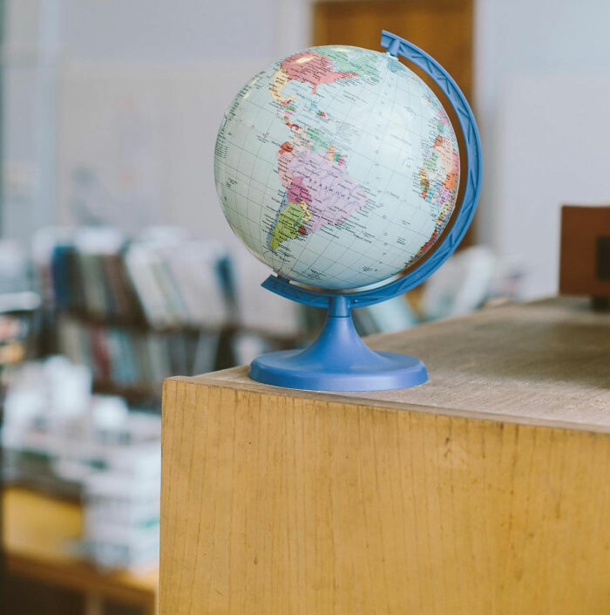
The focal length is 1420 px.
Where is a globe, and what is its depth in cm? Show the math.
Position in the image: (345, 195)
Edges: (335, 389), (355, 49)
Apparent span = √((355 - 335)² + (389 - 49)²) = 341 px
True span ≈ 28.6 cm
Distance from the camera = focal length · true span / apparent span = 1420 · 28.6 / 341 = 119.1 cm
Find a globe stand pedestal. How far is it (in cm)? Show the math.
Position in the image: (337, 361)
Edges: (255, 359), (423, 363)
Apparent span = √((423 - 255)² + (363 - 359)²) = 168 px
True span ≈ 14.5 cm
Distance from the camera = focal length · true span / apparent span = 1420 · 14.5 / 168 = 122.6 cm
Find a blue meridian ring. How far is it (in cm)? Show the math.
Position in the image: (464, 210)
Edges: (362, 304), (458, 87)
Apparent span = √((458 - 362)² + (304 - 87)²) = 237 px
True span ≈ 21.1 cm
Distance from the camera = focal length · true span / apparent span = 1420 · 21.1 / 237 = 126.4 cm
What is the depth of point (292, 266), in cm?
122.1
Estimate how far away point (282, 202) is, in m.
1.18
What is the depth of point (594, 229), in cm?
167.8
